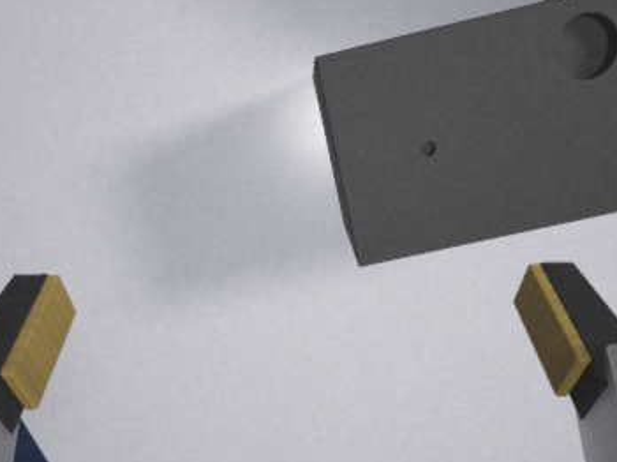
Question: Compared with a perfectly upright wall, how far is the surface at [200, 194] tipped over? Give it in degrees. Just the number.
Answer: 90

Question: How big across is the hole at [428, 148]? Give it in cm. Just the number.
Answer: 0.5

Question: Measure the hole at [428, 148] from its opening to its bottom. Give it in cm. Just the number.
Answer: 0.6

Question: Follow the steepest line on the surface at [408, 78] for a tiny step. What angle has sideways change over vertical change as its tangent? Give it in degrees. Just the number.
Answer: 90

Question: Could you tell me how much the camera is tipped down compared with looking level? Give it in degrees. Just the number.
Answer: 77

